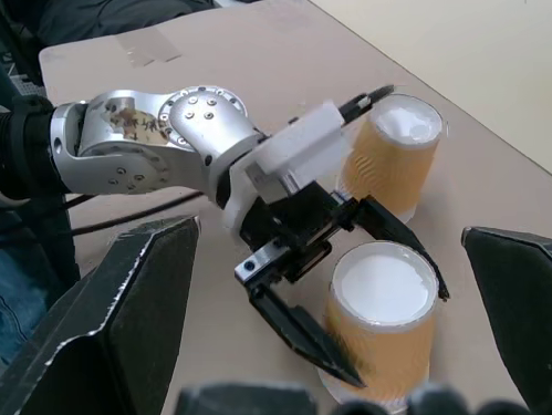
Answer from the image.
Depth to the point at (299, 33), please. I need it in inches. Digits only.
Answer: 24.2
Depth to the point at (100, 161), please. I need it in inches. Digits only.
Answer: 10.9
Depth to the point at (128, 309), please. I need it in inches. Digits only.
Answer: 2.6
Depth to the point at (466, 164), please. I need it in inches. Digits only.
Answer: 15.6
Depth to the point at (139, 248), please. I need it in inches. Digits only.
Answer: 3.0
Depth to the point at (499, 148), please. I need it in inches. Digits only.
Answer: 16.0
What's the z-distance of the point at (392, 329) from the camera, in inches? Digits only.
Answer: 8.0
